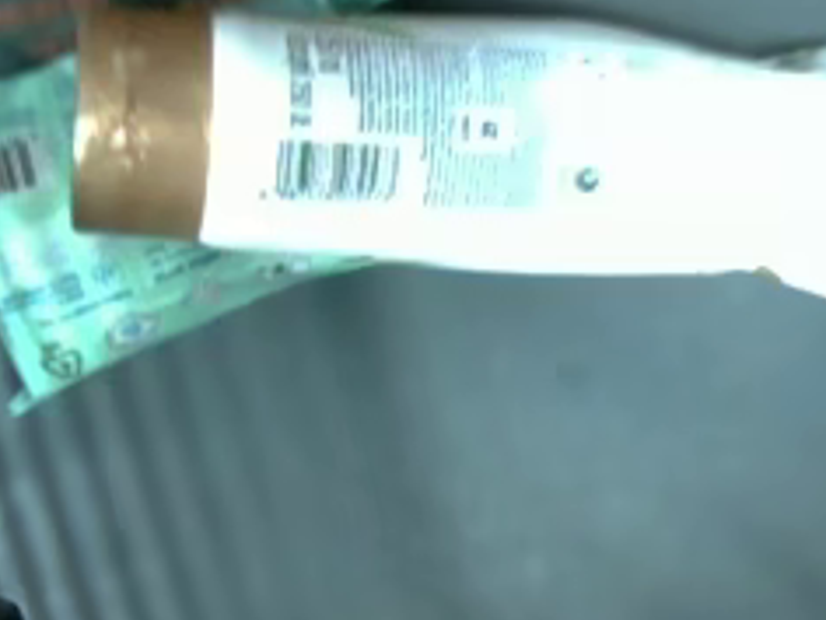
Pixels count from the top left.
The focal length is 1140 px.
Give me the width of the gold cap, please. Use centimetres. 2.4 cm
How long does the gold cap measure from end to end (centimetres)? 4.3 cm
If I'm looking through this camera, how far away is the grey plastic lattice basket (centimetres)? 30.7 cm
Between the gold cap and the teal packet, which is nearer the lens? The gold cap
